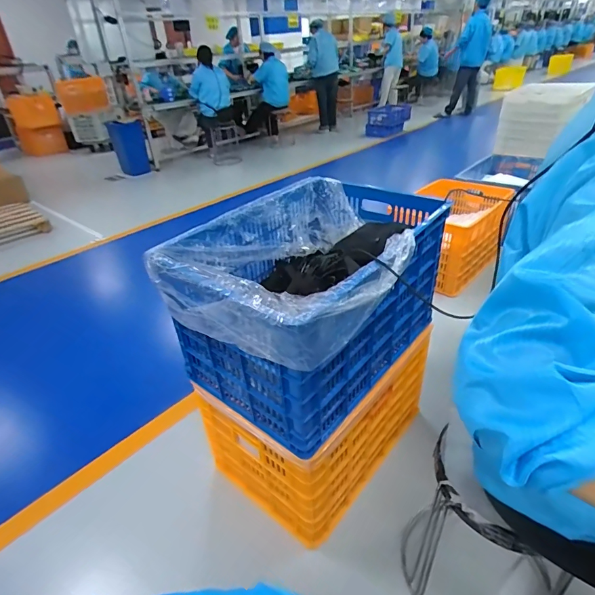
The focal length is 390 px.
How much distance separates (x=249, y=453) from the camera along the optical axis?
1.16 meters

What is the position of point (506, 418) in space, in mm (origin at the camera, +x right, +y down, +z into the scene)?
(189, 109, 357)

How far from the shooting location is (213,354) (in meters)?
0.97

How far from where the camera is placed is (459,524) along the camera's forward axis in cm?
110.8

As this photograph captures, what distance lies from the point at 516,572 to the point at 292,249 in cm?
105.1

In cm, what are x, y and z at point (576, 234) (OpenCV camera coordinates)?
(26.5, -6.0, 37.4)

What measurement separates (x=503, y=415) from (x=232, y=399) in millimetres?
769

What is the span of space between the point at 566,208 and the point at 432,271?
70.8cm

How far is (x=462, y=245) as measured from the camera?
6.281 ft

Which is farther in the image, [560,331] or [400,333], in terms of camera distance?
[400,333]

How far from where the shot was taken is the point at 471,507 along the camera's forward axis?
2.368 ft

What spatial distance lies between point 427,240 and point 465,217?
1471 millimetres

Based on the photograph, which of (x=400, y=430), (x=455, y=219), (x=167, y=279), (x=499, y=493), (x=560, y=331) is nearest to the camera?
(x=560, y=331)

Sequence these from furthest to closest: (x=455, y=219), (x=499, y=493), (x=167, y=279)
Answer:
(x=455, y=219) → (x=167, y=279) → (x=499, y=493)

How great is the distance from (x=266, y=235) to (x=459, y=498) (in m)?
0.81

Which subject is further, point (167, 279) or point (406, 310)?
point (406, 310)

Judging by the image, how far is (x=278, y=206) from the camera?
116.3cm

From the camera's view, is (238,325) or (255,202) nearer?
(238,325)

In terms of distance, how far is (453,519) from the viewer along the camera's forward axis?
1.12m

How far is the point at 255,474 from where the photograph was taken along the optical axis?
1.16 metres

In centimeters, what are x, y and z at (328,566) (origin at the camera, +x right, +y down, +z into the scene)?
(8.4, 73.4, 107.9)

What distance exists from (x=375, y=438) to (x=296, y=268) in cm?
57.3

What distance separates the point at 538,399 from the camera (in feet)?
1.12
